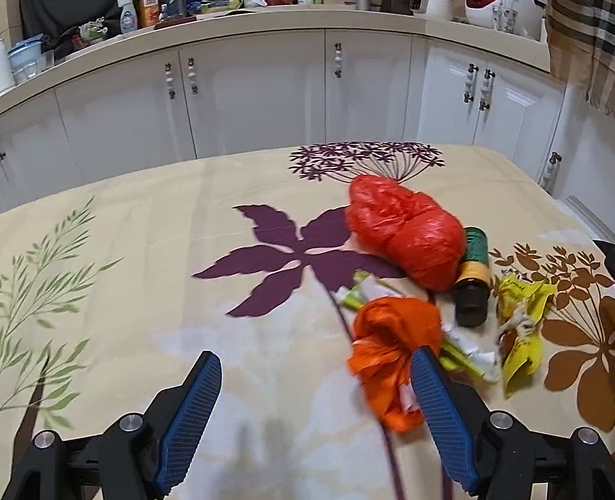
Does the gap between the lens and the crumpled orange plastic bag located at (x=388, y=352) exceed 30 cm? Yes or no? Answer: no
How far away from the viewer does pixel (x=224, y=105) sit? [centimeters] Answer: Looks like 95.1 cm.
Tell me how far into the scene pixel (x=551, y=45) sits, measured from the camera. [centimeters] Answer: Pixel (x=551, y=45) sits about 37.8 cm away.
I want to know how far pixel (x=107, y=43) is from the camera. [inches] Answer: It's roughly 41.5 in from the lens.
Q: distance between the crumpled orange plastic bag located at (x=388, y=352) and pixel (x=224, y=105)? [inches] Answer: Approximately 39.7 in.
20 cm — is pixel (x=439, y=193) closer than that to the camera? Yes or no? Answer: no
